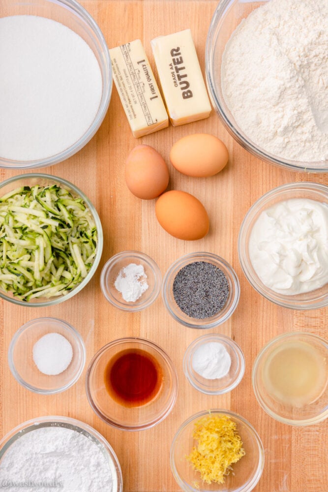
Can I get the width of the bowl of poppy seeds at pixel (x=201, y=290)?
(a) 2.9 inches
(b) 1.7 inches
(a)
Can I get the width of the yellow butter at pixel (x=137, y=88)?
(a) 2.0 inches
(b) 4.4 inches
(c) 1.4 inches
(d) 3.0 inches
(c)
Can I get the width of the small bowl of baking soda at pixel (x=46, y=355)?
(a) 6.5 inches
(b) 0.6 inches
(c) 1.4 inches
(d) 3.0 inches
(d)
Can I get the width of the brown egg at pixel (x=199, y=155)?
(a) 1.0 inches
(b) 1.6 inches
(b)
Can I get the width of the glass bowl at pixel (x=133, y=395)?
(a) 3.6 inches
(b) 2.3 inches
(a)
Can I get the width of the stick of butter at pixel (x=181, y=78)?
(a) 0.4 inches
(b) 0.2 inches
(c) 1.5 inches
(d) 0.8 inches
(c)
